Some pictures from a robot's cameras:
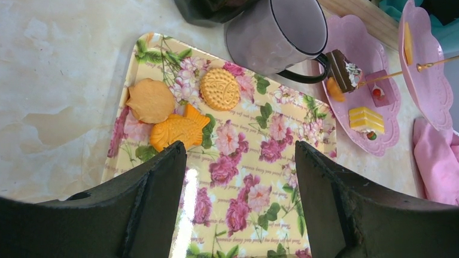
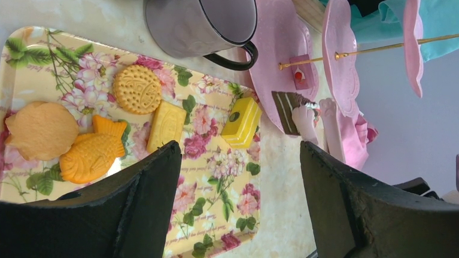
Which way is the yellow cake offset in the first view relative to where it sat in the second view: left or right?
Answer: right
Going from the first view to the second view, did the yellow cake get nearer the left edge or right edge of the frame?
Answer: left edge
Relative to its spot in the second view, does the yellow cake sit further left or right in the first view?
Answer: right
